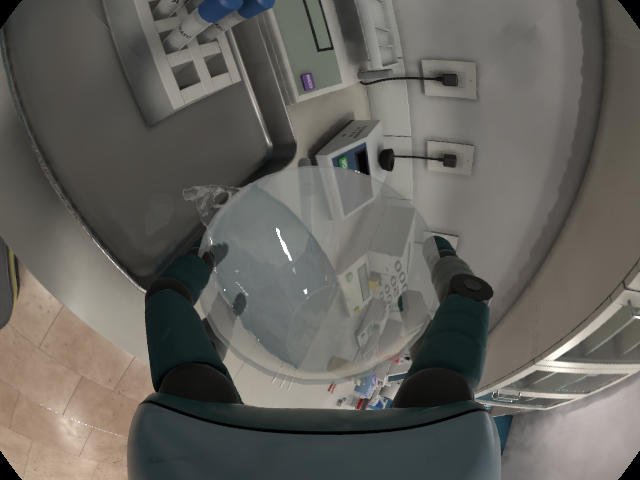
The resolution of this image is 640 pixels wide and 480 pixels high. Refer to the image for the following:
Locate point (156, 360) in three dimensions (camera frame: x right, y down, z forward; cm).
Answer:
(-3.8, 2.8, 3.9)

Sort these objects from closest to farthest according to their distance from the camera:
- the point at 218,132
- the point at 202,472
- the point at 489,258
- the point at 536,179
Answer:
the point at 202,472 < the point at 218,132 < the point at 536,179 < the point at 489,258

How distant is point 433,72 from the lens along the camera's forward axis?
0.360 meters

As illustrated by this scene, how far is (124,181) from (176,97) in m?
0.072

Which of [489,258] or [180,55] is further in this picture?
[489,258]

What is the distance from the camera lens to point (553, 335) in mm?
347

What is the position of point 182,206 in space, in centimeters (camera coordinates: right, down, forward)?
(-11.4, -2.8, 16.7)

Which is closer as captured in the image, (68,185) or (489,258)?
(68,185)

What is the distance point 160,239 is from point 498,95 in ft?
2.044

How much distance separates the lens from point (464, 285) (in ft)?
0.224

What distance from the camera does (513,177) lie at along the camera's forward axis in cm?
42.6

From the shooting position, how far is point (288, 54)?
0.196 metres

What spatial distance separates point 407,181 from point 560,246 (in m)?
0.527

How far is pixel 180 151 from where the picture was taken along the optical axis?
154mm

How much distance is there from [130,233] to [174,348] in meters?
0.141

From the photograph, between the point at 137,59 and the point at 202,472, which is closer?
the point at 202,472

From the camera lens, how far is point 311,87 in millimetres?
227

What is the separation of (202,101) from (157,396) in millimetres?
210

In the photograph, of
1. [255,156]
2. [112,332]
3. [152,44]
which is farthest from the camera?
[255,156]

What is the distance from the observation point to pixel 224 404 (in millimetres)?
33

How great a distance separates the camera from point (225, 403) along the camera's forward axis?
0.119ft

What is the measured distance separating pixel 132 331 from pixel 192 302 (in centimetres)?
13.5

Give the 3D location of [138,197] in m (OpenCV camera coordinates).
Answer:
(-0.133, -0.031, 0.131)
